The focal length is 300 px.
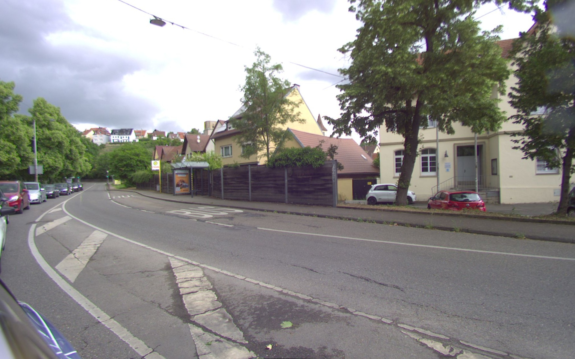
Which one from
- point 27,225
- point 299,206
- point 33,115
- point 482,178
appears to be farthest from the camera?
point 33,115

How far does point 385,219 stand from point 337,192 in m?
3.69

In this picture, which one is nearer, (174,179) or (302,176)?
(302,176)

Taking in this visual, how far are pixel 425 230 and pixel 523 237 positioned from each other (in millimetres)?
2112

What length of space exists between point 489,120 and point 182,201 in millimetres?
18345

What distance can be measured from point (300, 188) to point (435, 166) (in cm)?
1428

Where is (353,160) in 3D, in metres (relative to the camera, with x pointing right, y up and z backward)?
(8.03, 2.03, -33.93)

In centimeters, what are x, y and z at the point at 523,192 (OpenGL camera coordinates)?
(1540, -85, -1911)

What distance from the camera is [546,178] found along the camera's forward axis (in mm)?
18750

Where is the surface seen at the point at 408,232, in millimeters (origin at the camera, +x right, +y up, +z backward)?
(3360, -1419, -8022)

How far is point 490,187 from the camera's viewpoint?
71.6ft

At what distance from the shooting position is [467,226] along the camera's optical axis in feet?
26.8

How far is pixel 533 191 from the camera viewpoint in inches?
746

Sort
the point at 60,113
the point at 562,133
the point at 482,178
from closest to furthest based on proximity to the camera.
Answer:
the point at 562,133 → the point at 482,178 → the point at 60,113

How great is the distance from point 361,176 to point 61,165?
48.5 metres

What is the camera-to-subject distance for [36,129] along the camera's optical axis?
4307cm

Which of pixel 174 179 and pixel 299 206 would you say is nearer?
pixel 299 206

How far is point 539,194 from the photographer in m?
18.8

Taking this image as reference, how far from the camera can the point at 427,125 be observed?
16301 mm

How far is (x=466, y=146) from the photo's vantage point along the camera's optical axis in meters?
23.0

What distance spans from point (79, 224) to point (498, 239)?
42.9 ft

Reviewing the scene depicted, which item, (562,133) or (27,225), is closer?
(562,133)

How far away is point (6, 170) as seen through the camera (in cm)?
3438
